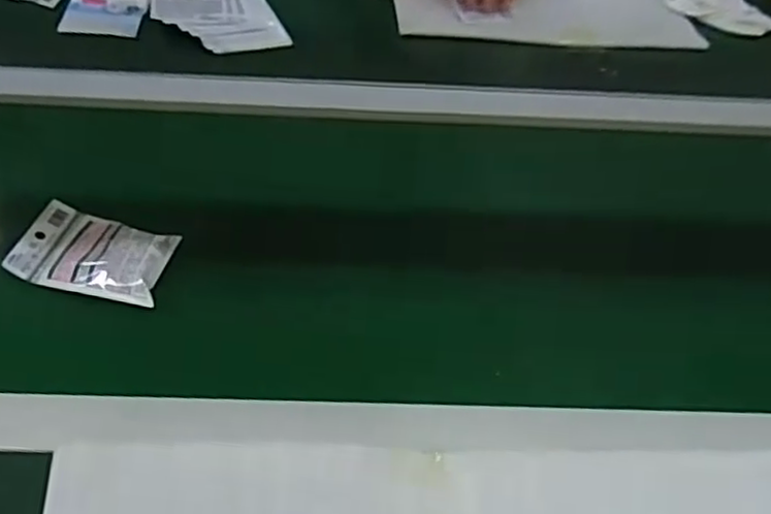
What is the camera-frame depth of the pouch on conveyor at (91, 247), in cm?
62.7
